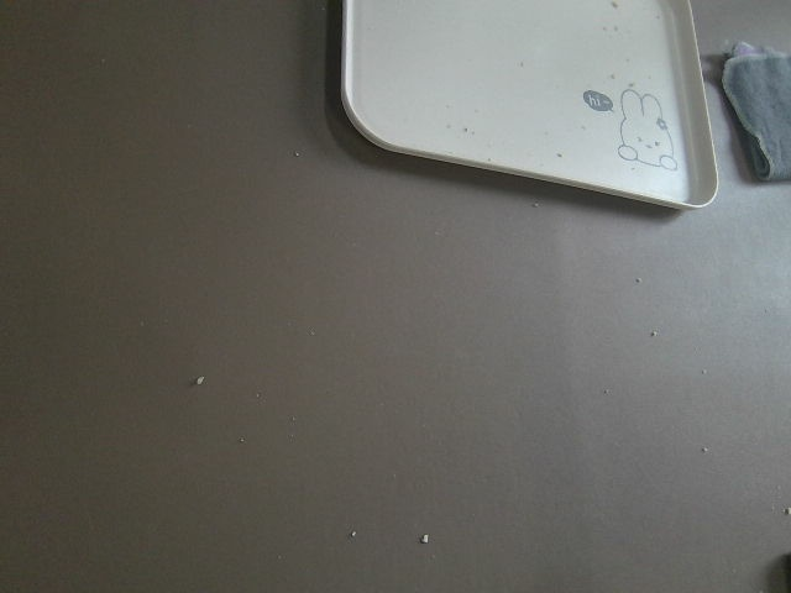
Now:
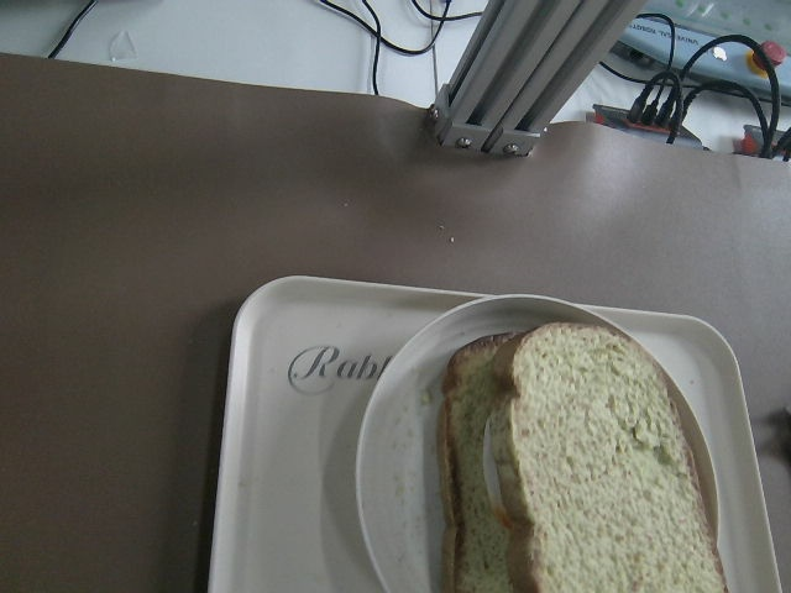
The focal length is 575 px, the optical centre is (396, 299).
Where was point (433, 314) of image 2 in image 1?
out of view
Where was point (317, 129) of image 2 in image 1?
out of view
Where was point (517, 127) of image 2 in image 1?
out of view
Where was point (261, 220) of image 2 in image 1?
out of view
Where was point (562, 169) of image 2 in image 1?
out of view
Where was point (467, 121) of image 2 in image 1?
out of view
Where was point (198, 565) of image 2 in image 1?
[334, 30]
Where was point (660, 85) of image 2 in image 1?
out of view
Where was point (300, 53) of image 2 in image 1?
out of view
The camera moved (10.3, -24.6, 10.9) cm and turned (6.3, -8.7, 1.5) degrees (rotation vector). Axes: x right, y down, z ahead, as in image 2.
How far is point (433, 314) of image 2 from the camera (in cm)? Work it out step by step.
In image 1: out of view, so can't triangulate
Depth by eye ≈ 33.2 cm
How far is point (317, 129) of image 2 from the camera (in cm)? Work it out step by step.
In image 1: out of view, so can't triangulate
Depth by eye ≈ 35.4 cm
